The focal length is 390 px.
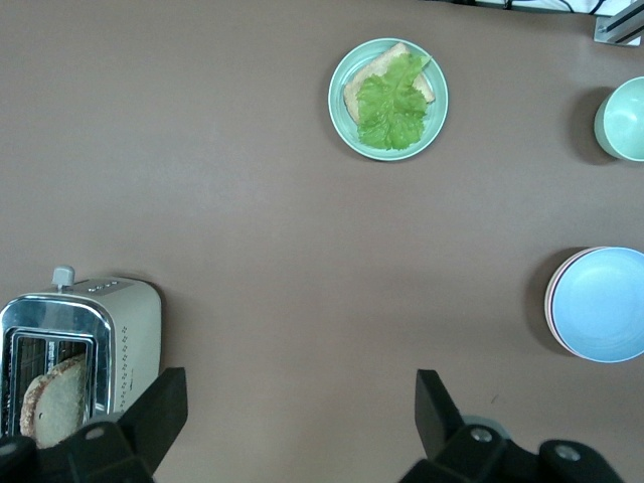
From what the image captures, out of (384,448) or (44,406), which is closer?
(44,406)

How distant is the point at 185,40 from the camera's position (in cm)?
65.3

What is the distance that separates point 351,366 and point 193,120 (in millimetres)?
505

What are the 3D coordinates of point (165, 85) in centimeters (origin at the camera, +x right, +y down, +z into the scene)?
(-27.0, -27.2, 65.5)

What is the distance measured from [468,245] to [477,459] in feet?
2.070

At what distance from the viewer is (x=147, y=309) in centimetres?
61.3

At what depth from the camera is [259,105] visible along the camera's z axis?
2.172 feet

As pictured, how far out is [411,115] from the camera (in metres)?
0.655

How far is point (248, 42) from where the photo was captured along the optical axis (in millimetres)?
657

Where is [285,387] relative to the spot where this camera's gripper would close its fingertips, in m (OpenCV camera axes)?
(-0.060, 0.187, 0.520)

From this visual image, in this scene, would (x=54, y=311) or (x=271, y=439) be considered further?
(x=271, y=439)

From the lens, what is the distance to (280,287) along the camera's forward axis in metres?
0.676

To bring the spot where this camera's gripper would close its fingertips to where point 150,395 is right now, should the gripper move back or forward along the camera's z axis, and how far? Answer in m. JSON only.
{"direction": "back", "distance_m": 0.039}

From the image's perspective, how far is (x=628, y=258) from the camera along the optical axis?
67.5cm

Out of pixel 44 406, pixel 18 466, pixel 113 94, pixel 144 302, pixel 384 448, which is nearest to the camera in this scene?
pixel 18 466

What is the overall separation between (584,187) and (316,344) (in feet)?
1.806

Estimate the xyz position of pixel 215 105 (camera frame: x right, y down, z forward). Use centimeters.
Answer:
(-18.6, -23.9, 65.9)

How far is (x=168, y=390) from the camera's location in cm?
13.4

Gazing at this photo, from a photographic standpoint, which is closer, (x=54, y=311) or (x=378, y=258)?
(x=54, y=311)

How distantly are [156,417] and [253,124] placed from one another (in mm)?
603

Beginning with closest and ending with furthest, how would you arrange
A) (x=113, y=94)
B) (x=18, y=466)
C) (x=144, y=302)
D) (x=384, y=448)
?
1. (x=18, y=466)
2. (x=144, y=302)
3. (x=113, y=94)
4. (x=384, y=448)

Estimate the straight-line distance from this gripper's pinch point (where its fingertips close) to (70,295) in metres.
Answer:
0.486

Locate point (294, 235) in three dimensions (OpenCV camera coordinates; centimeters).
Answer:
(-5.3, -1.7, 67.3)

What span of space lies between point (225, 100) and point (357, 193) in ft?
0.901

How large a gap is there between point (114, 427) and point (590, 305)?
2.562 feet

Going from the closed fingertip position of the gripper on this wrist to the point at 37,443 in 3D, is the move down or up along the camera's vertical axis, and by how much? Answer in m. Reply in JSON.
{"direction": "down", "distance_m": 0.182}

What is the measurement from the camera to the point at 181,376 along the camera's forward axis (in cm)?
14.6
